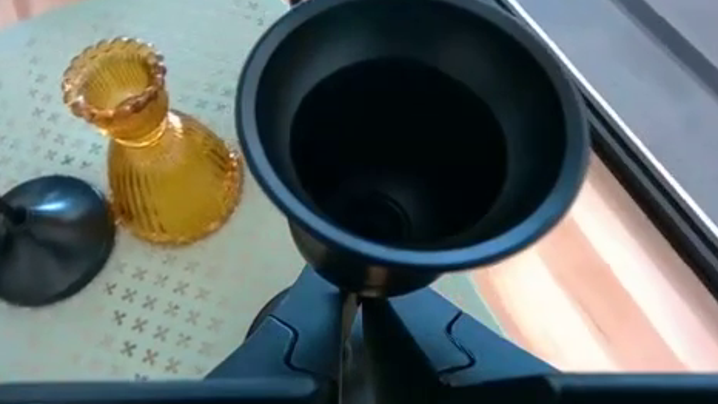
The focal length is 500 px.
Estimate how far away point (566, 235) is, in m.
0.39
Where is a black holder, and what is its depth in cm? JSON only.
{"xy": [45, 235], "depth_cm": 23.1}
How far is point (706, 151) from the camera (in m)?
1.37
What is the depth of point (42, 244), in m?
0.23
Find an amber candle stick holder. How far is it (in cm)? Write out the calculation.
Position in the image: (176, 165)
Edges: (112, 38), (201, 238)
Apparent size = sqrt((201 - 112)^2 + (238 - 38)^2) = 219 px
Real size: about 10.1 cm
Distance from the camera = focal length * real size / apparent size = 500 * 10.1 / 219 = 23.1 cm
